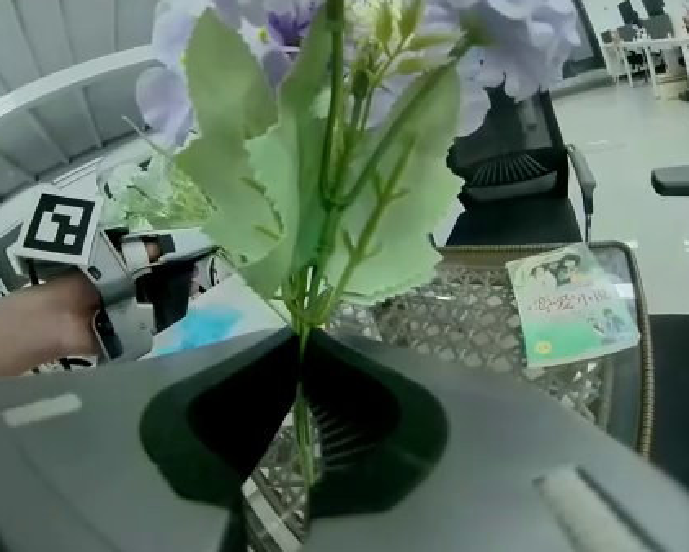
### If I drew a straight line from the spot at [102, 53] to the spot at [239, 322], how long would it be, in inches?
51.7 inches

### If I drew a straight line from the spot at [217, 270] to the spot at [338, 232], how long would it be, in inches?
50.5 inches

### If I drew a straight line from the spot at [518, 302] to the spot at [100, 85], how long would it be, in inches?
41.5 inches

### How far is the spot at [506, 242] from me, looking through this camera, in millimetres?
803 millimetres

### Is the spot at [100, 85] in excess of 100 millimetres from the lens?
yes

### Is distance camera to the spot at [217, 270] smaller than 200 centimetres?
yes

